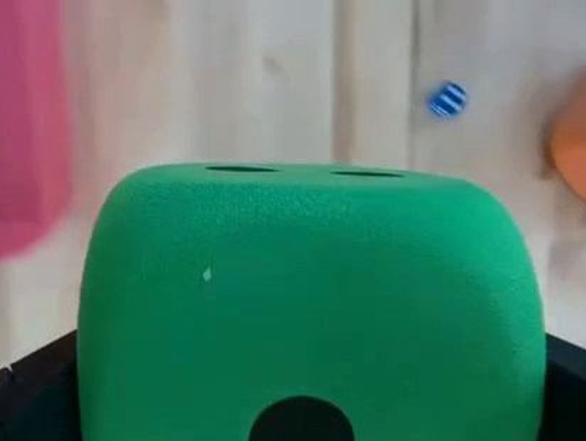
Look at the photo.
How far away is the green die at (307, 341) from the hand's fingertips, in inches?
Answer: approx 1.7 inches
